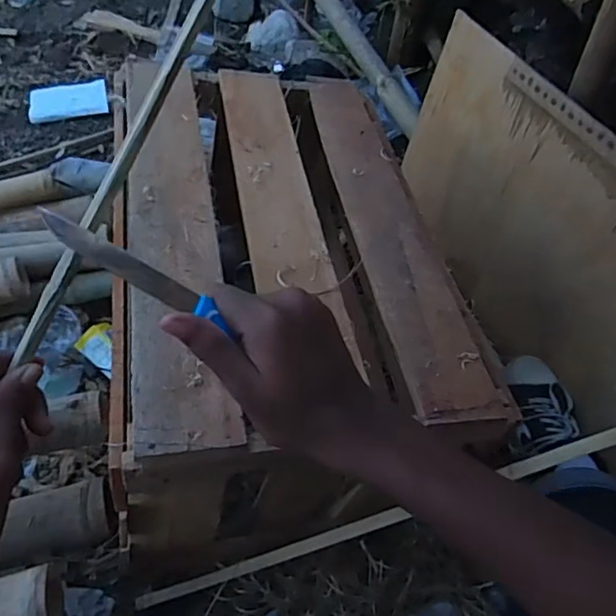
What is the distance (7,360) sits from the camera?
297 millimetres

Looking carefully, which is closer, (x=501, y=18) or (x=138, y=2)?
(x=501, y=18)

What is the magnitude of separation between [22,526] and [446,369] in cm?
57.6

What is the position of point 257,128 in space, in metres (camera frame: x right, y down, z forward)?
(-0.066, -0.233, 0.733)

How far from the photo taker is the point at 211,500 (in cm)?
57.4

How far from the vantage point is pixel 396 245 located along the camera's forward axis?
2.096ft

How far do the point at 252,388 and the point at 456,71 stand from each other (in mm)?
818

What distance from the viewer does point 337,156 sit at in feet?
2.378

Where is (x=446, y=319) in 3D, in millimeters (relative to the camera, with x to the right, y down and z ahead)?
(144, 12, 583)

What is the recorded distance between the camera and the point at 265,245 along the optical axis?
604 mm

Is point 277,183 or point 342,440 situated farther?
point 277,183

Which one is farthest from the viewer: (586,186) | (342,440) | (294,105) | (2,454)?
(294,105)

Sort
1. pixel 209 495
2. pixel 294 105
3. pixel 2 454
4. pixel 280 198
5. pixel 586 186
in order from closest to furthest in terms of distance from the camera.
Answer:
pixel 2 454 < pixel 209 495 < pixel 280 198 < pixel 586 186 < pixel 294 105

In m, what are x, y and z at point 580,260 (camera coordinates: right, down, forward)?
(0.363, -0.063, 0.748)

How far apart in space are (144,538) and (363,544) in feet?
0.864

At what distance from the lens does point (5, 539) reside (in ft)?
2.355

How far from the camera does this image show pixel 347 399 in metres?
0.329

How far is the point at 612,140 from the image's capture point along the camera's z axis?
680 mm

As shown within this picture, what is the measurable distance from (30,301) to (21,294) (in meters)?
0.018

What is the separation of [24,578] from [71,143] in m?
0.979

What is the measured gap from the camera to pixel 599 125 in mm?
694

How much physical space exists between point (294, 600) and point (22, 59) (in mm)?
1458

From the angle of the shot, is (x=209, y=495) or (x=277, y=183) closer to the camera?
(x=209, y=495)
